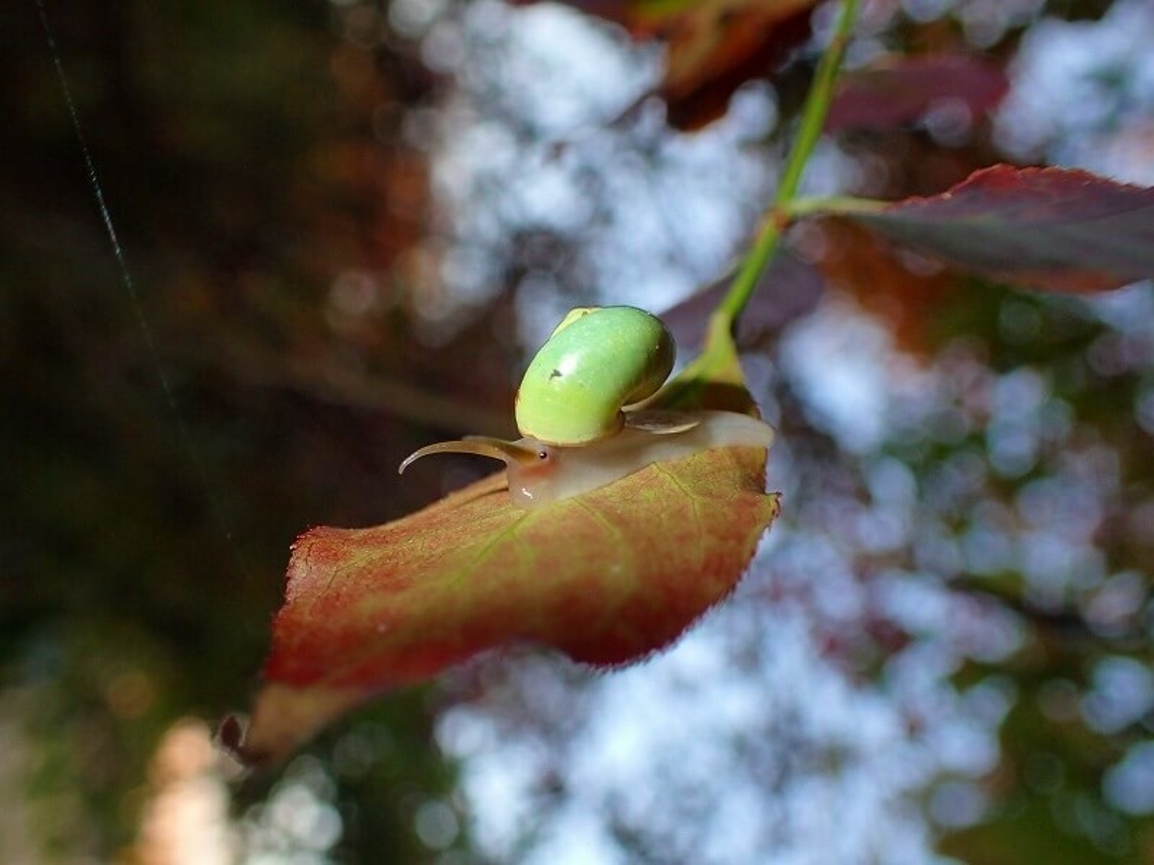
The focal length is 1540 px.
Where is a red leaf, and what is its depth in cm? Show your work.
Location: (504, 587)
Opposite edges: (222, 730), (776, 500)
Apparent span = √((776 - 222)² + (730 - 500)²) = 600 px
True span ≈ 3.9 cm
Depth = focal length × true span / apparent span = 1540 × 3.9 / 600 = 10.0 cm
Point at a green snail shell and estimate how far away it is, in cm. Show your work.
Location: (593, 375)
Opposite edges: (521, 433), (659, 320)
Apparent span = √((659 - 521)² + (433 - 320)²) = 178 px
True span ≈ 1.2 cm
Depth = focal length × true span / apparent span = 1540 × 1.2 / 178 = 10.4 cm
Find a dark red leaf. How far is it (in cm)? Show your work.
Location: (913, 91)
Opposite edges: (830, 107), (1004, 74)
Apparent span = √((1004 - 830)² + (107 - 74)²) = 177 px
True span ≈ 2.1 cm
Depth = focal length × true span / apparent span = 1540 × 2.1 / 177 = 18.3 cm
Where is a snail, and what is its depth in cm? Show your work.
Location: (597, 410)
Opposite edges: (401, 464), (768, 424)
Apparent span = √((768 - 401)² + (464 - 424)²) = 369 px
True span ≈ 2.5 cm
Depth = focal length × true span / apparent span = 1540 × 2.5 / 369 = 10.4 cm
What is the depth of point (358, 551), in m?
0.10
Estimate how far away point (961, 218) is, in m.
0.12
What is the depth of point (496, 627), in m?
0.10
